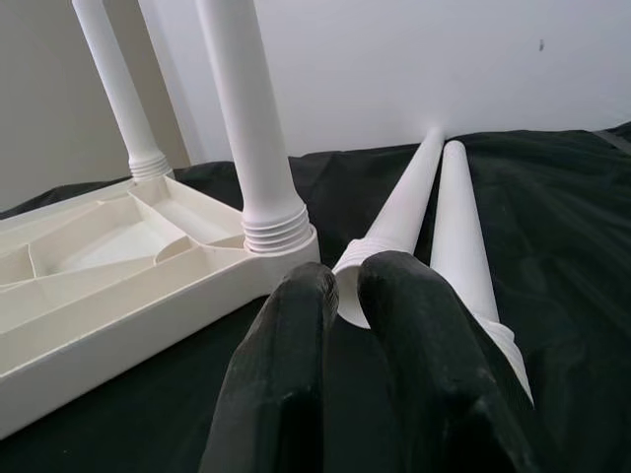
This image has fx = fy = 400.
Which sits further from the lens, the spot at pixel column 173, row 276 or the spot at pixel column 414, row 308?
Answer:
spot at pixel column 173, row 276
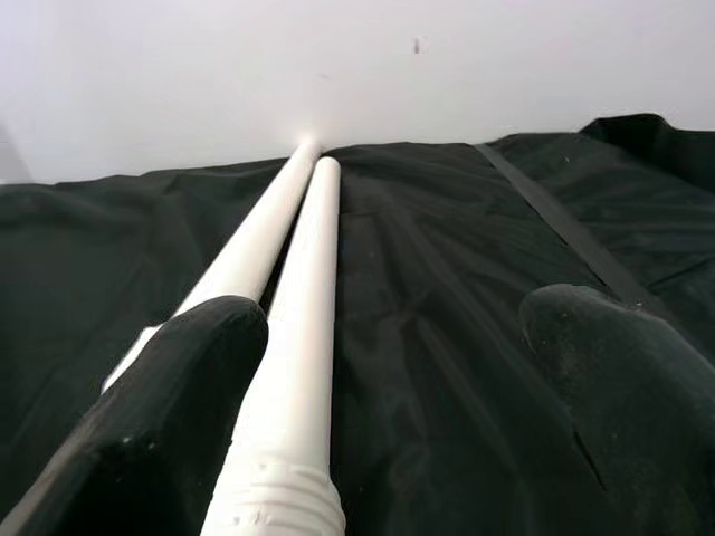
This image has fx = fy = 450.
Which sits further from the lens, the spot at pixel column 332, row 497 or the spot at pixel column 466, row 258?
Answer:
spot at pixel column 466, row 258
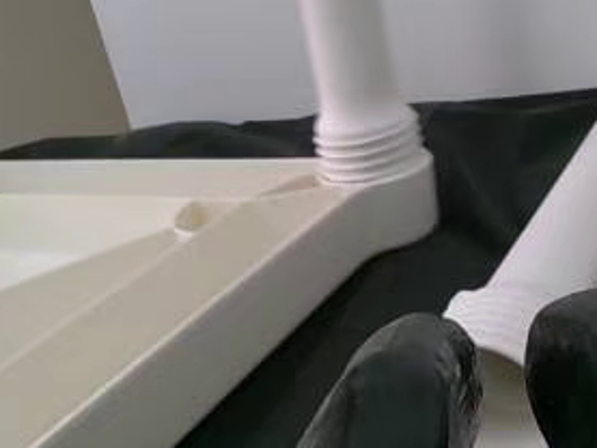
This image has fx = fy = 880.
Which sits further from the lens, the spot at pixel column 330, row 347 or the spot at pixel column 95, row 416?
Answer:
spot at pixel column 330, row 347
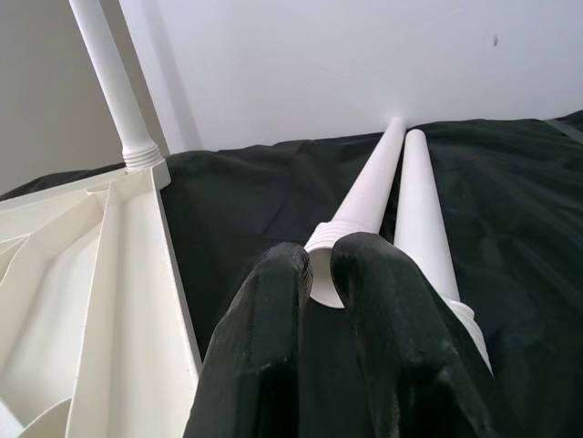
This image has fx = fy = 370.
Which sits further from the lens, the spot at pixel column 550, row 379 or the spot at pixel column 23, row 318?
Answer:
spot at pixel column 23, row 318
